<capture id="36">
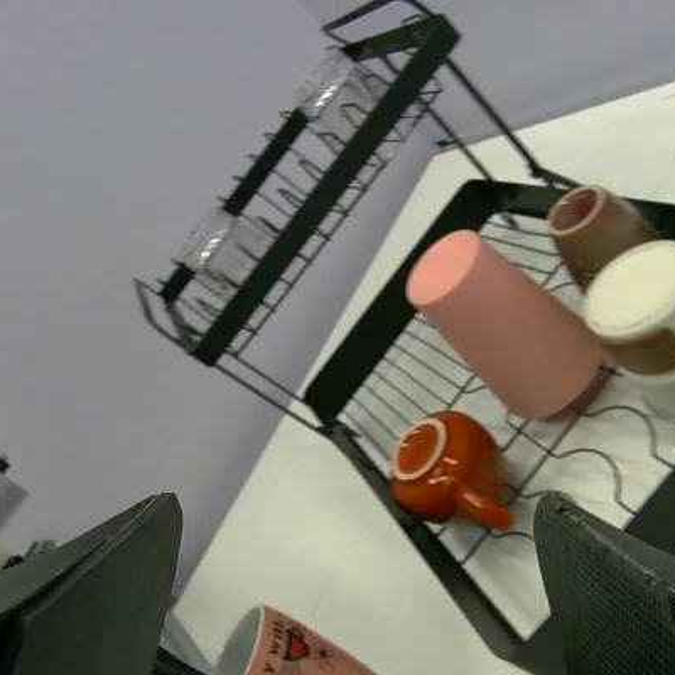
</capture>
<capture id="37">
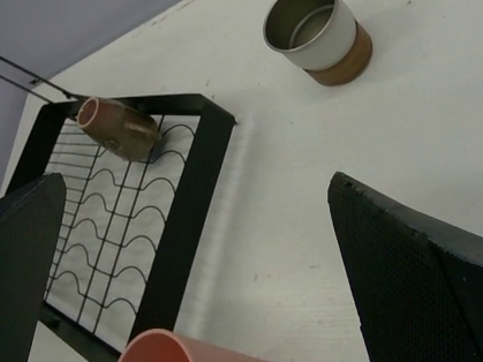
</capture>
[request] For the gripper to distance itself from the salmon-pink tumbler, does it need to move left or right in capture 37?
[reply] right
